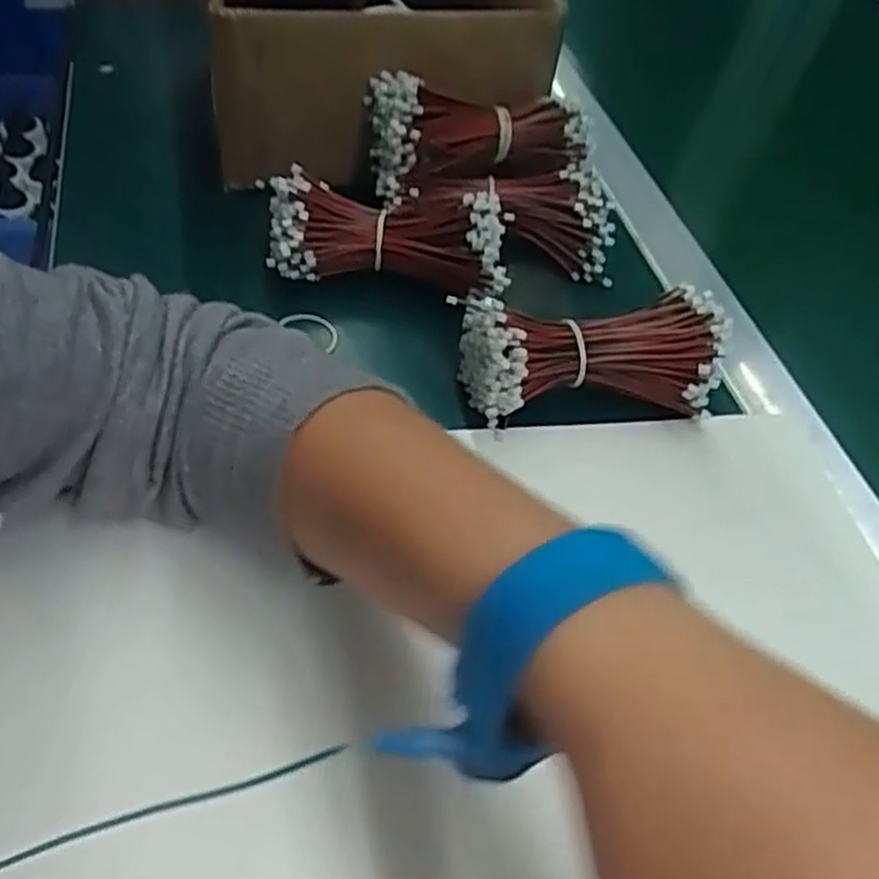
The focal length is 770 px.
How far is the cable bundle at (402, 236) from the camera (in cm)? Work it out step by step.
Opposite edges: (269, 210), (503, 229)
Actual size ~ 12.9 cm
Apparent size = sqrt((503 - 269)**2 + (229 - 210)**2) = 235 px
Depth = focal length * actual size / apparent size = 770 * 12.9 / 235 = 42.3 cm
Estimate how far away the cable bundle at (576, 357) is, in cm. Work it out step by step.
Opposite edges: (458, 363), (721, 352)
Actual size ~ 12.9 cm
Apparent size = sqrt((721 - 458)**2 + (363 - 352)**2) = 263 px
Depth = focal length * actual size / apparent size = 770 * 12.9 / 263 = 37.8 cm
